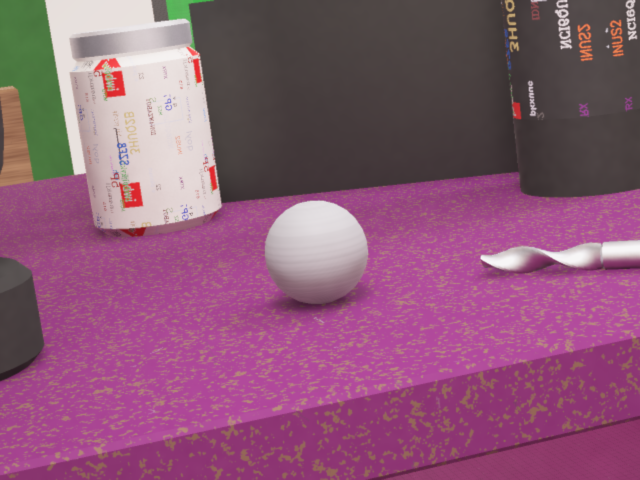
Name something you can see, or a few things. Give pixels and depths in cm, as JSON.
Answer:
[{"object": "jar", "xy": [144, 129], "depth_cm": 69.2}]

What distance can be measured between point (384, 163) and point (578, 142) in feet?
0.491

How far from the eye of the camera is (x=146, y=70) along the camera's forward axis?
27.05 inches

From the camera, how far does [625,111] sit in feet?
2.122

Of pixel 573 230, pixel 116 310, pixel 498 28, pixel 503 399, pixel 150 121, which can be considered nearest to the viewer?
pixel 503 399

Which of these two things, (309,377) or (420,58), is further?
(420,58)

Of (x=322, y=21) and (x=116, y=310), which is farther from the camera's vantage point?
(x=322, y=21)

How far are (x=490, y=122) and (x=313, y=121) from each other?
0.104 meters

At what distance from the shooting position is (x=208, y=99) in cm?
77.5

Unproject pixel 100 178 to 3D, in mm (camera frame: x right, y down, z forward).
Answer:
(-119, -33, 706)

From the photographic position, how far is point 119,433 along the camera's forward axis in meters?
0.381

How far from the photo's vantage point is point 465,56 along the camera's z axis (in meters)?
0.749

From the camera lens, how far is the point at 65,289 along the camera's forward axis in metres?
0.595

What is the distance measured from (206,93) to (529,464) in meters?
2.183

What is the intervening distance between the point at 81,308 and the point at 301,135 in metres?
0.254

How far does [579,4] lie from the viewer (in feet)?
2.084

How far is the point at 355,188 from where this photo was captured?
2.539 feet

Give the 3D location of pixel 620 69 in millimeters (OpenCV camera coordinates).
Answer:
(148, -84, 643)
